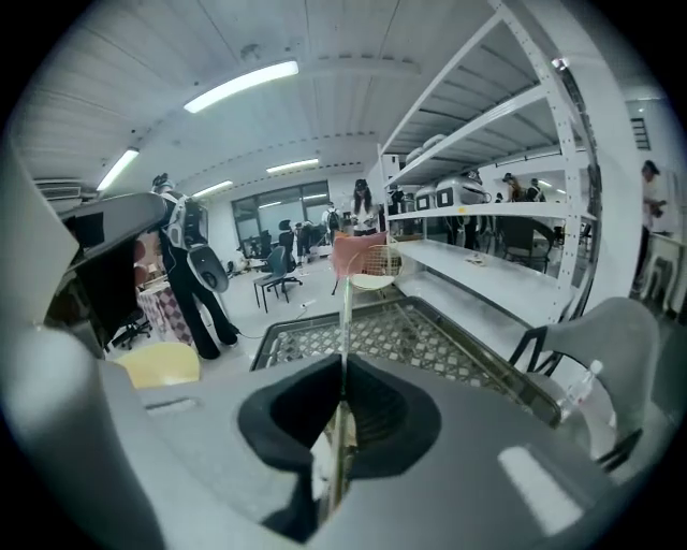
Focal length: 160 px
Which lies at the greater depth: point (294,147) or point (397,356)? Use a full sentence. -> Checking point (294,147) against point (397,356), the farther from the camera turns out to be point (294,147).
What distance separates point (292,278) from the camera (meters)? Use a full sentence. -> The z-distance from the camera to point (292,278) is 2.93 meters.
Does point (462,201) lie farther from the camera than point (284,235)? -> No.
